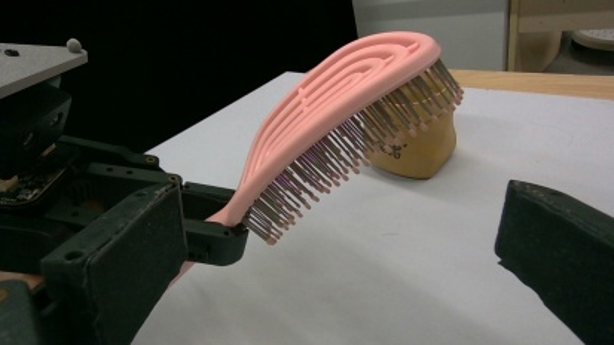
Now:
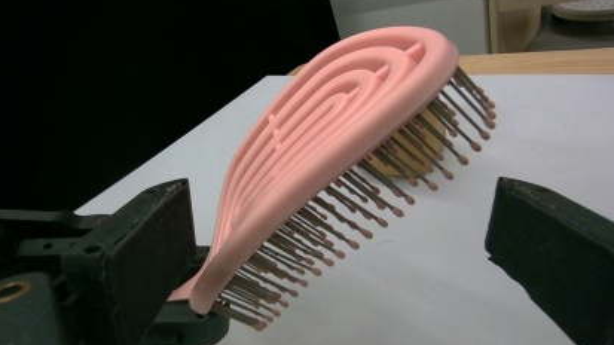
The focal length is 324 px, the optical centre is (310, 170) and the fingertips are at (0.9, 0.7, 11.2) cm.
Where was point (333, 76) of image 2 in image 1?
[353, 62]
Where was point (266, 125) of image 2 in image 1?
[296, 95]
